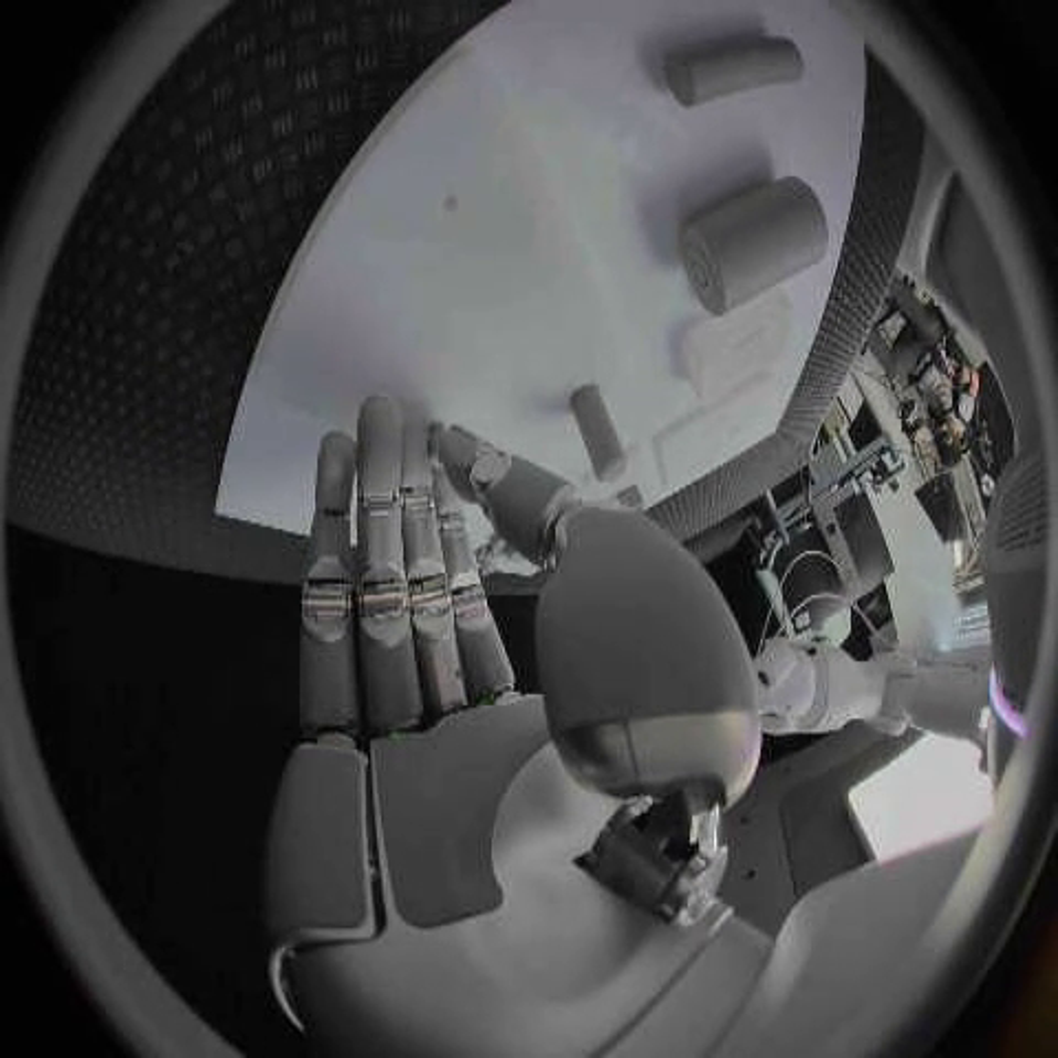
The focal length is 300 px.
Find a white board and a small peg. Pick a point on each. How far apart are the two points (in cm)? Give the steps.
White board: pixel (494, 254), depth ≈ 7.8 cm
Small peg: pixel (598, 426), depth ≈ 13.0 cm
Offset in the image plane ≈ 5.4 cm
Depth offset = 13.0 - 7.8 = 5.2 cm
Distance = sqrt(offset in the image plane^2 + depth offset^2) = sqrt(5.4^2 + 5.2^2) = 7.5 cm
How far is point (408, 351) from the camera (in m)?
0.10
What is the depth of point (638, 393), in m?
0.17
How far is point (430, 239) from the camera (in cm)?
6.8
